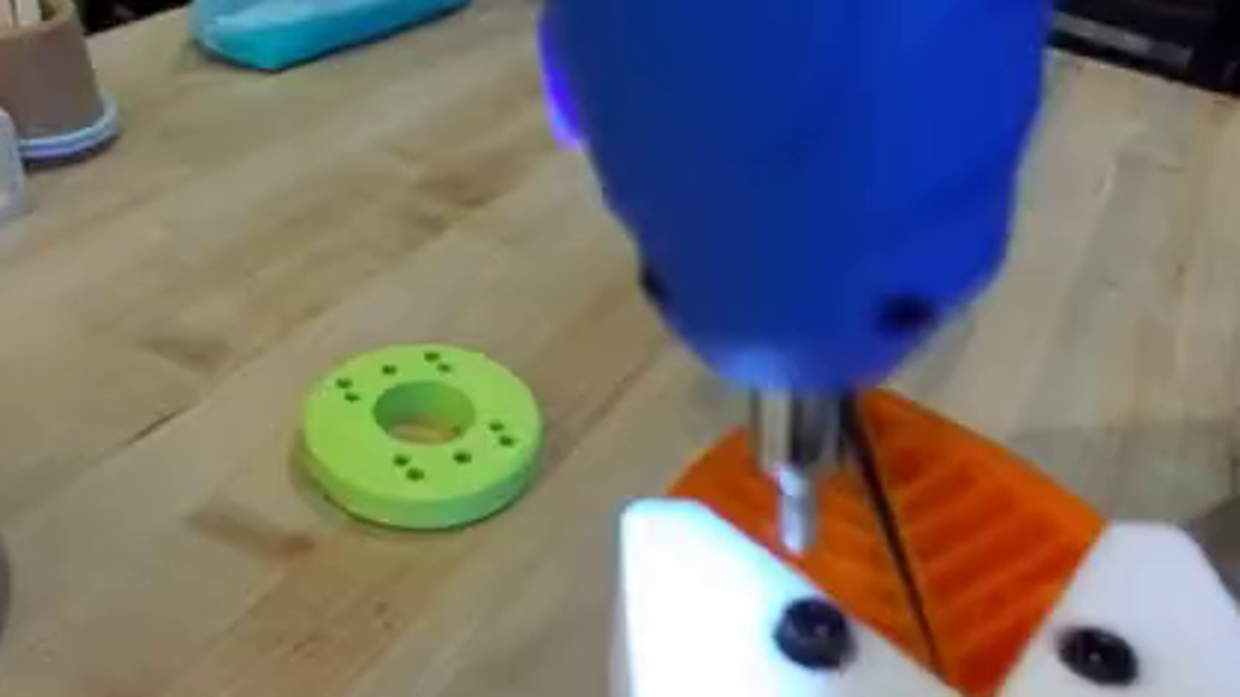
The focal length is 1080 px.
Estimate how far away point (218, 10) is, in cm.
65.2
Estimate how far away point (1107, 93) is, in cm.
79.7
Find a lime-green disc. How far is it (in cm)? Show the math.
Position in the image: (422, 428)
Opposite edges: (304, 435), (541, 435)
Span in pixels = 541 - 304 = 237 px
Real span ~ 8.6 cm
Depth = focal length * real span / span in pixels = 1080 * 8.6 / 237 = 39.2 cm
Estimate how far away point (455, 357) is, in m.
0.433
